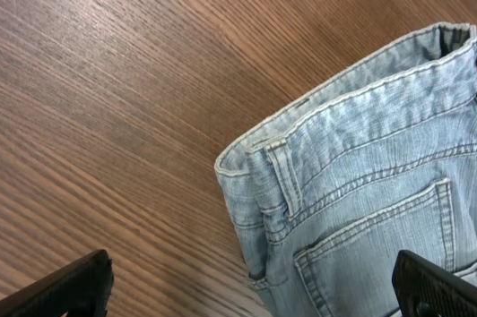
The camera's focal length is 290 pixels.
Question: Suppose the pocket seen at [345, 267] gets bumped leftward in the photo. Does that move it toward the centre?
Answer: yes

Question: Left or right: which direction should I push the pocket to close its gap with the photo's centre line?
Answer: left

